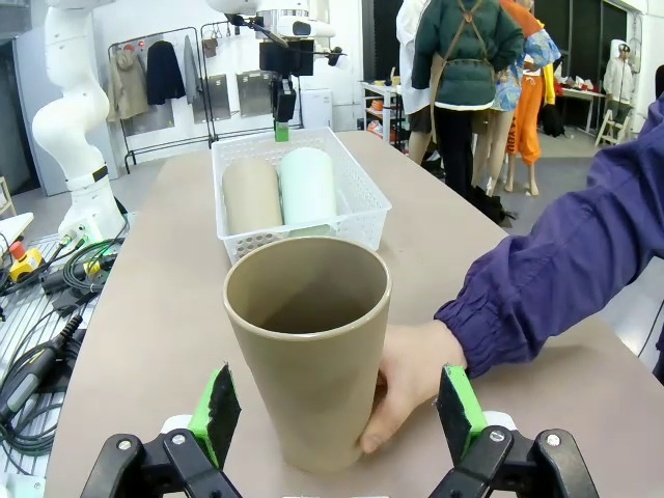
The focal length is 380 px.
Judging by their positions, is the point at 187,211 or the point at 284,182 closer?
the point at 284,182

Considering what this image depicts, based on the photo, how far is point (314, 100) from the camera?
12.288 feet

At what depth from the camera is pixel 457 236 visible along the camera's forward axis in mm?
528

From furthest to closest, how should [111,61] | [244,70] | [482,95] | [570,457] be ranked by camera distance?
[244,70], [111,61], [482,95], [570,457]

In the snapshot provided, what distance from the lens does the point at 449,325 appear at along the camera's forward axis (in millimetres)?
283

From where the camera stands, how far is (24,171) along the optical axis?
3.690m

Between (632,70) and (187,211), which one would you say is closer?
(187,211)

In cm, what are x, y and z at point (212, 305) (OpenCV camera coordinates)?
(-14.5, 5.3, 42.1)

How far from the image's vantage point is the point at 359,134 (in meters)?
1.014

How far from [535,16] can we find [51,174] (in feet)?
19.761

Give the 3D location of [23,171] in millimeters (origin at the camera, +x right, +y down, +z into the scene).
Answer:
(-4170, -1171, 3664)

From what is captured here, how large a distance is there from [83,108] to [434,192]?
2.564ft

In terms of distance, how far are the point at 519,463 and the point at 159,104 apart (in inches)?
161.12

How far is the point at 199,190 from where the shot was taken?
28.40 inches

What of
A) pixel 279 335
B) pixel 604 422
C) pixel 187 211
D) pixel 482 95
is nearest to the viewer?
pixel 279 335

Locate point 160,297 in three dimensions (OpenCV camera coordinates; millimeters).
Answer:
(-221, 47, 435)

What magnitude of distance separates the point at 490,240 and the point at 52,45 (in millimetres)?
941

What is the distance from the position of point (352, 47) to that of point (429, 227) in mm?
3781

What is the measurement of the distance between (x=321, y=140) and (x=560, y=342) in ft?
1.694

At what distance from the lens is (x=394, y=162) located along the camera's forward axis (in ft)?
2.624

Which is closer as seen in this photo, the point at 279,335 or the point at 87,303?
the point at 279,335

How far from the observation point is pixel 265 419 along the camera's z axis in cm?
29.3

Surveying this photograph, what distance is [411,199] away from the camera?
0.637 meters
